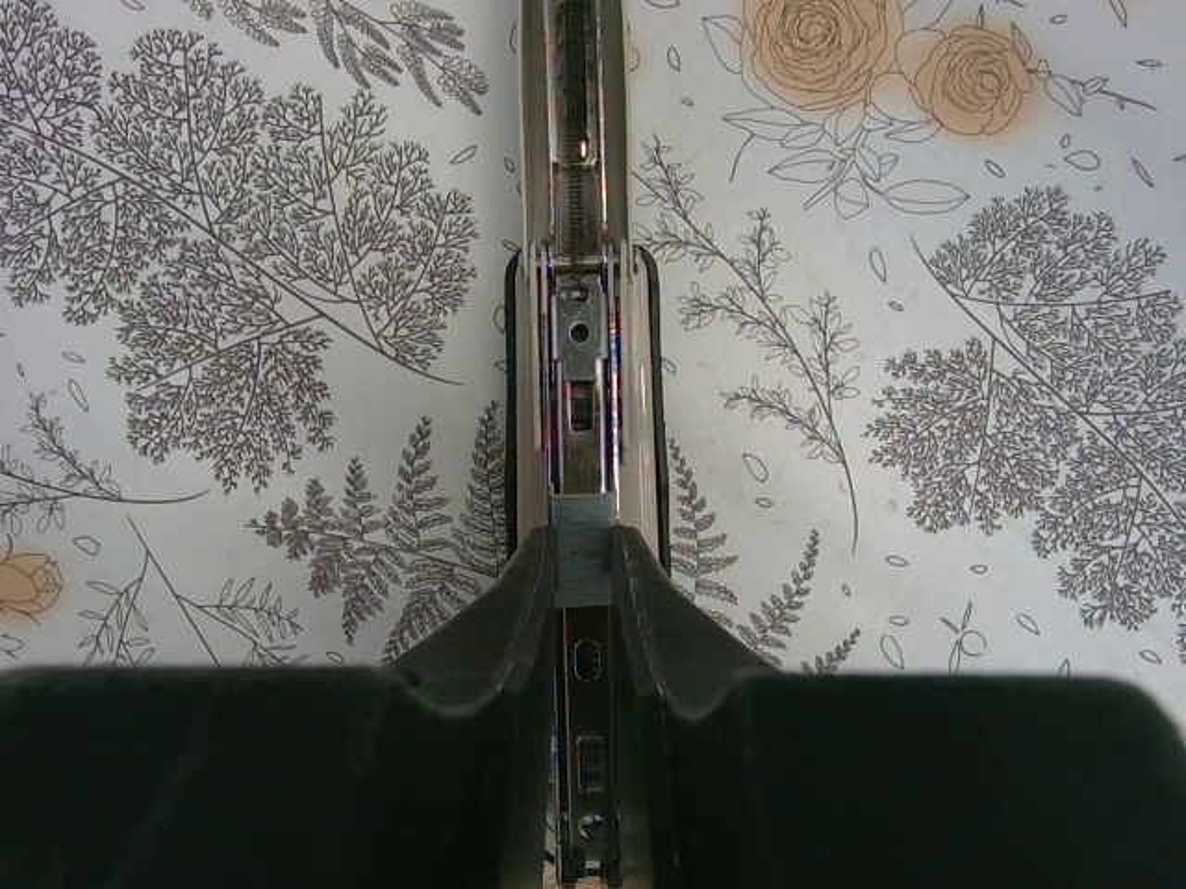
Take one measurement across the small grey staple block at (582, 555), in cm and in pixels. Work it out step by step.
Actual size ≈ 2.2 cm
Endpoints: (582, 495), (582, 606)
Apparent size = 606 - 495 = 111 px
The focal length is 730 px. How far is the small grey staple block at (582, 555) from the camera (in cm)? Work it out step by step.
Depth = focal length × actual size / apparent size = 730 × 2.2 / 111 = 14.5 cm
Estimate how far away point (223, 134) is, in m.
0.182
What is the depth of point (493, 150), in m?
0.182
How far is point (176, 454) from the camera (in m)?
0.187
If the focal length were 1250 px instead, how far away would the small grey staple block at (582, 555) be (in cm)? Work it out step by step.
Depth = focal length × actual size / apparent size = 1250 × 2.2 / 111 = 24.8 cm
